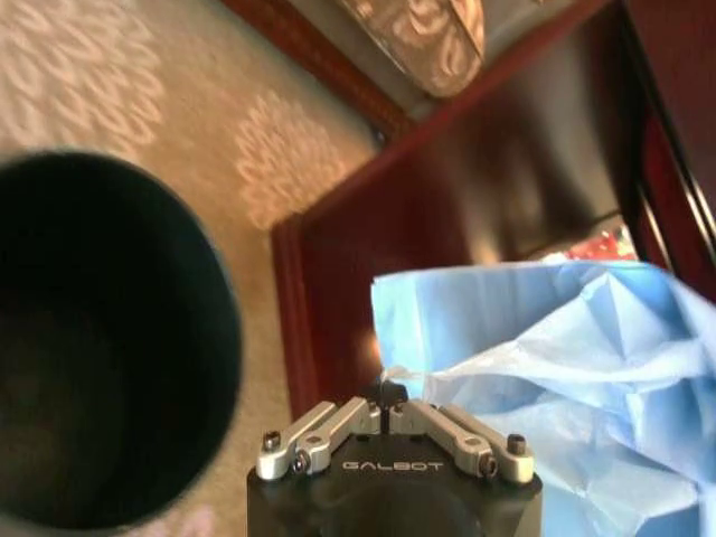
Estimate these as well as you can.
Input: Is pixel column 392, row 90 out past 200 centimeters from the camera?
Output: No
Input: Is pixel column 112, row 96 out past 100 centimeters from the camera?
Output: No
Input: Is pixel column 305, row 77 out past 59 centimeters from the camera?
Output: Yes
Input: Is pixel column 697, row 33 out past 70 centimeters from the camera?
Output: No
